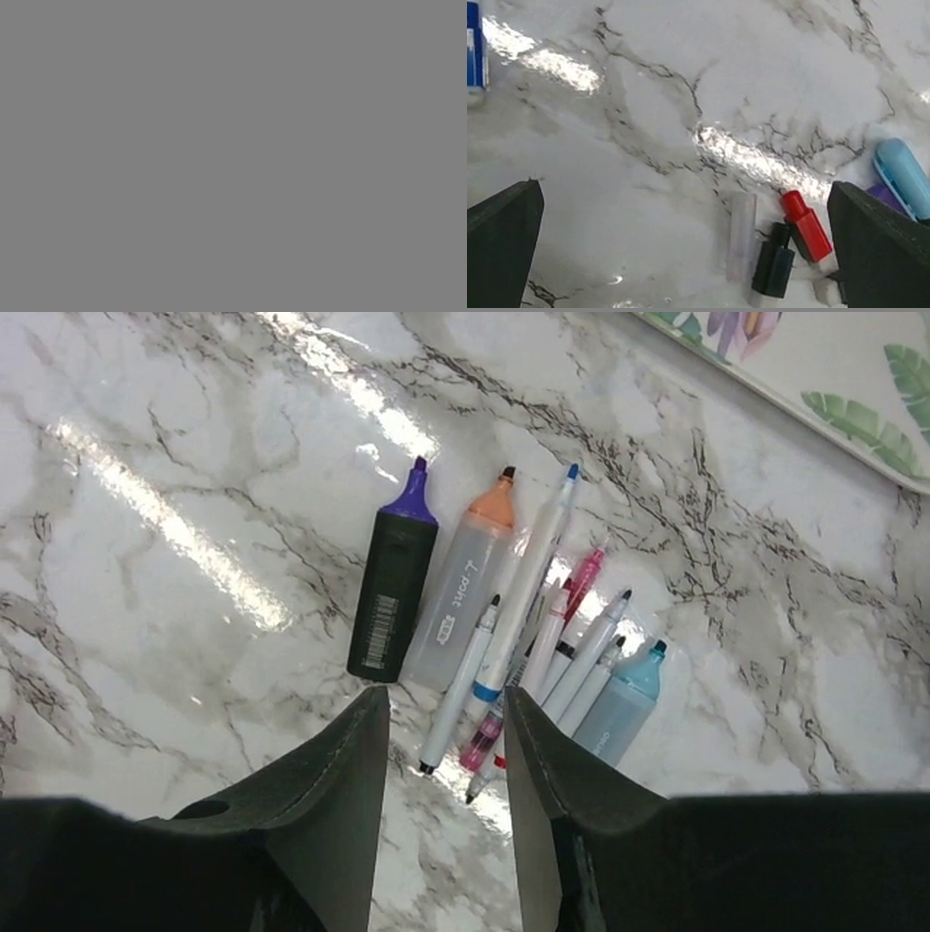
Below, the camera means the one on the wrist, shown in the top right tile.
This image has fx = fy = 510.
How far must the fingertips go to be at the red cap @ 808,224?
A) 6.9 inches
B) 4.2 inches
B
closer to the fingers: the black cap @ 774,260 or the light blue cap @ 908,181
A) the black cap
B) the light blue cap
A
